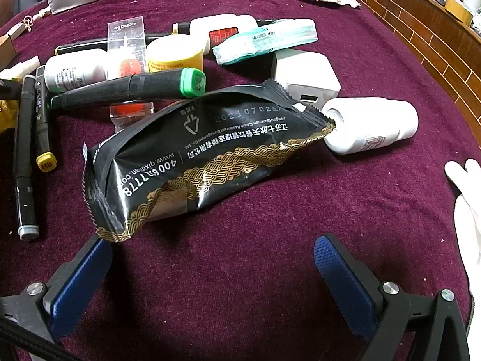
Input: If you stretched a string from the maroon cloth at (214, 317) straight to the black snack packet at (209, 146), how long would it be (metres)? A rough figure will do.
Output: 0.08
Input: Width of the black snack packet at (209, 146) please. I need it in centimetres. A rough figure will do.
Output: 5
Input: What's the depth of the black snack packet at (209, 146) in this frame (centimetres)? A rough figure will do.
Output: 10
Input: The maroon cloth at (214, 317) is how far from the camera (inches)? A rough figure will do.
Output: 4
